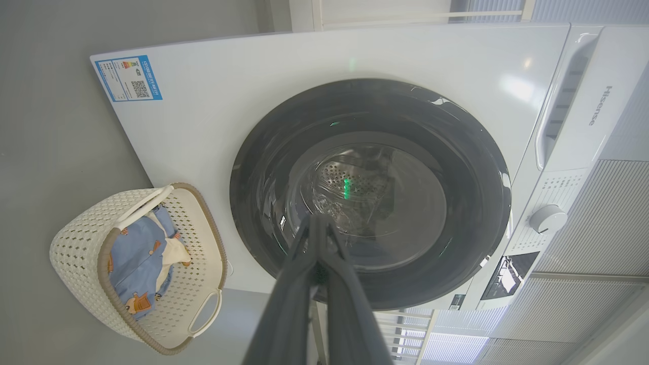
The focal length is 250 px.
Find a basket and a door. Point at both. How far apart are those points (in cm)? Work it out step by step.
Basket: at (76, 228), depth ≈ 36.2 cm
Door: at (264, 168), depth ≈ 41.3 cm
Difference across the image ≈ 28.3 cm
Depth difference = 41.3 - 36.2 = 5.1 cm
Straight-line distance = √(difference across the image² + depth difference²) = √(28.3² + 5.1²) = 28.8 cm
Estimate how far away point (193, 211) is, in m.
0.523
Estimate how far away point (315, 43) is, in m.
0.332
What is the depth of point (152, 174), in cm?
50.3
